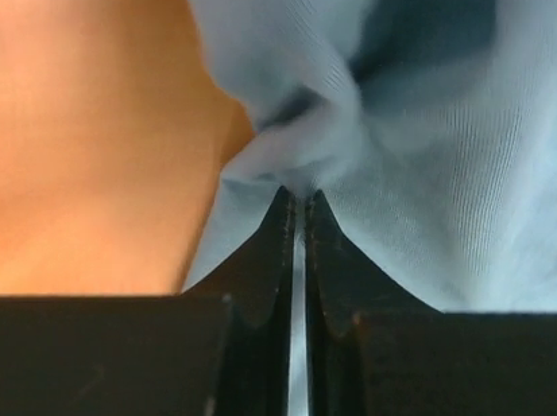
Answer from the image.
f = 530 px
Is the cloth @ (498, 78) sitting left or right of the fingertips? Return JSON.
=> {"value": "right"}
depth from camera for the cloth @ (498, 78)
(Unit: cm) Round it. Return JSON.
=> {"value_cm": 13}
